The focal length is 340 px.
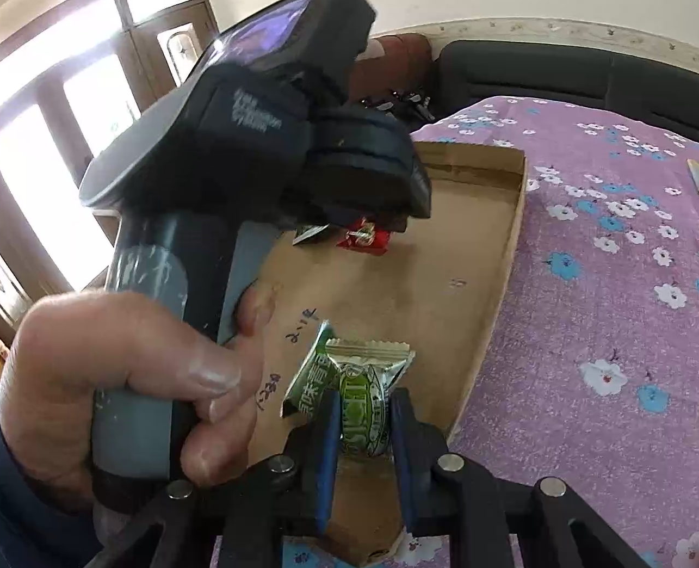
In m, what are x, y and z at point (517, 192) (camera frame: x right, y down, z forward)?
(0.147, -0.084, 0.263)

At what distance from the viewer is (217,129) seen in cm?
5.4

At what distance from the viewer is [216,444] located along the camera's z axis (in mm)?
82

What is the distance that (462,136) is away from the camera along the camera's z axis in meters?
0.392

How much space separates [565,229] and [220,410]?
0.253 meters

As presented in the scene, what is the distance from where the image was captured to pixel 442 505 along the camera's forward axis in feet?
0.204

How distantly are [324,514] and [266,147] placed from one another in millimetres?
82

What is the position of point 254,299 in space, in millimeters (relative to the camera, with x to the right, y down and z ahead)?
(-30, 5, 103)

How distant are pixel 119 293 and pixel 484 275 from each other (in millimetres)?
197

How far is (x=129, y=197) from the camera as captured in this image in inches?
2.57

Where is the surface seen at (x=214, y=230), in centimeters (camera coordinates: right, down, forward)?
(-3.7, -1.5, 8.5)

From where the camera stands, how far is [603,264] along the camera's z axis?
0.598 ft

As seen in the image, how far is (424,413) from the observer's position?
5.80 inches

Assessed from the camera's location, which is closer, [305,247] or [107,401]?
[107,401]

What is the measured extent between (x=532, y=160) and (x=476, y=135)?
10.2cm

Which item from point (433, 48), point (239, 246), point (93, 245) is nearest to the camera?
point (239, 246)

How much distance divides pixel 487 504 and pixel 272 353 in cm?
15.8

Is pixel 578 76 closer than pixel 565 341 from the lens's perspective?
No

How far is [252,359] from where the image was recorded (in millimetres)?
99

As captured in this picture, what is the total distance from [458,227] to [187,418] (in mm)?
224

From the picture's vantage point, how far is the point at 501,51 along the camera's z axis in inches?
43.10

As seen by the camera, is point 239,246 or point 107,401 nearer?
point 107,401

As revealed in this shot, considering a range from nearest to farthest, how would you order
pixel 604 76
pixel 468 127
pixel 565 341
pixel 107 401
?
pixel 107 401 < pixel 565 341 < pixel 468 127 < pixel 604 76
